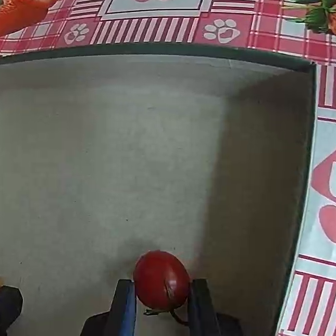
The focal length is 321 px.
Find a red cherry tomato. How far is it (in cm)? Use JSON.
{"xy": [161, 279], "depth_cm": 11.6}
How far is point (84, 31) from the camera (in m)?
0.183
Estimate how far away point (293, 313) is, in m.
0.116
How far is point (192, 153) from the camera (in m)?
0.139
